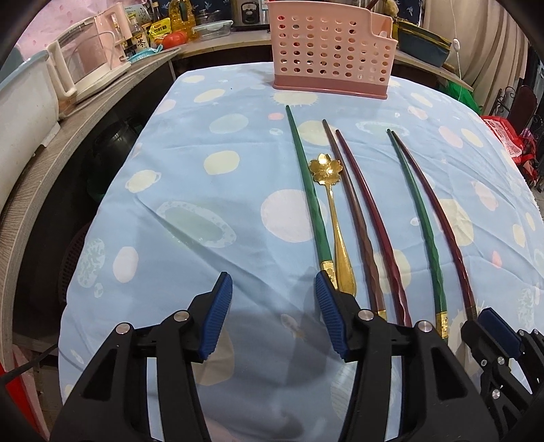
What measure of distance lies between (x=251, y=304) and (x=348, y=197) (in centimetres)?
10.8

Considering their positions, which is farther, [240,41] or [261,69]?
[240,41]

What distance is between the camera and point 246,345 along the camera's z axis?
107 mm

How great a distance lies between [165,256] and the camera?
14.0 centimetres

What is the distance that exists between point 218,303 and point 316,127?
0.20m

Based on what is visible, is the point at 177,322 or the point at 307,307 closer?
the point at 177,322

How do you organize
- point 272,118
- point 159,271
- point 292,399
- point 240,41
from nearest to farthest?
1. point 292,399
2. point 159,271
3. point 272,118
4. point 240,41

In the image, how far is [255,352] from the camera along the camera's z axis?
4.10 inches

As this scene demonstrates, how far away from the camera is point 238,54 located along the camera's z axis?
1.655ft

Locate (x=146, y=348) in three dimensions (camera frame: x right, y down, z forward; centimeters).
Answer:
(-5.0, 5.1, 6.0)

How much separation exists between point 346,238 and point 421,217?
75 mm

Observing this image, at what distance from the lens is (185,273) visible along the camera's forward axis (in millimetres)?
133

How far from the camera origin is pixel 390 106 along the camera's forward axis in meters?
0.24

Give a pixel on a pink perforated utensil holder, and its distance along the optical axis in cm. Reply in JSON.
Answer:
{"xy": [331, 51], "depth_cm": 21.3}

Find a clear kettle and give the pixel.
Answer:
(88, 65)

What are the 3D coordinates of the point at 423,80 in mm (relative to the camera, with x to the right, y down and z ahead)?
(620, -576, 544)

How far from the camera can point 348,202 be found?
0.16 meters

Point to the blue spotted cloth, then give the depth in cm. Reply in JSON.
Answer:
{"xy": [210, 190], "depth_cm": 17.1}

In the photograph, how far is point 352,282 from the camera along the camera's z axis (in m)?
0.12

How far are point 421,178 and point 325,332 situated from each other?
16.8 cm

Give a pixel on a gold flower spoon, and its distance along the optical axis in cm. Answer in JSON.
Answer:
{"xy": [325, 169], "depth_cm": 16.4}
